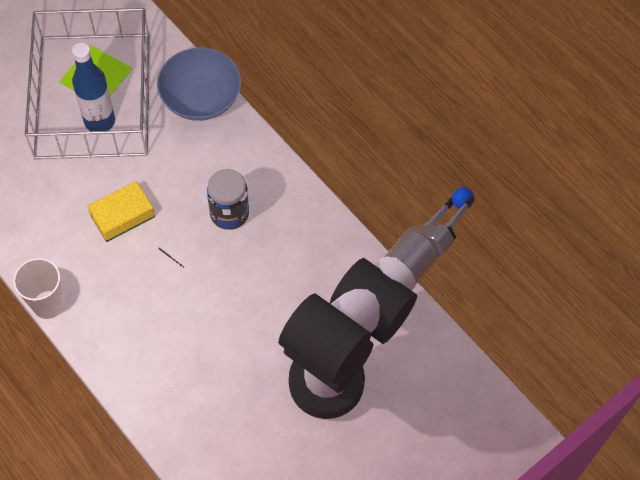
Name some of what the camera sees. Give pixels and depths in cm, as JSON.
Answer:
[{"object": "bottle", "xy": [91, 91], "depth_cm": 223.3}, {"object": "sponge", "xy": [121, 211], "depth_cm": 224.2}]

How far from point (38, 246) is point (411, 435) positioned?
752mm

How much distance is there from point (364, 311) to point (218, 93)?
646mm

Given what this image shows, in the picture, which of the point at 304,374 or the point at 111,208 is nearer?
the point at 304,374

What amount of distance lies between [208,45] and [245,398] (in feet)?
5.273

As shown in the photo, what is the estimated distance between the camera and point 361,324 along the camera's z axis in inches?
76.74

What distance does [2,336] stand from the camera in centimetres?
310.2

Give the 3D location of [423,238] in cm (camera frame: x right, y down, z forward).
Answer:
(17.4, -0.3, 209.2)

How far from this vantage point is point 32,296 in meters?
2.187

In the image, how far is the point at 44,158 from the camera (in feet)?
7.635

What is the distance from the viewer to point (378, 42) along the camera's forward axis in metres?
3.515

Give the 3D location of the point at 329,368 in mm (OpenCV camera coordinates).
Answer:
(14, 195, 1885)

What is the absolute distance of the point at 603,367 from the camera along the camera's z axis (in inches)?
121.76

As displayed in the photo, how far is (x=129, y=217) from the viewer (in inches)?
88.07

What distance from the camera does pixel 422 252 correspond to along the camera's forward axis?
6.820 ft

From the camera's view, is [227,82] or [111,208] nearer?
[111,208]

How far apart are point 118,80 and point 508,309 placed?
49.04 inches

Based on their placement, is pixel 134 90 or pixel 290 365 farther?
pixel 134 90
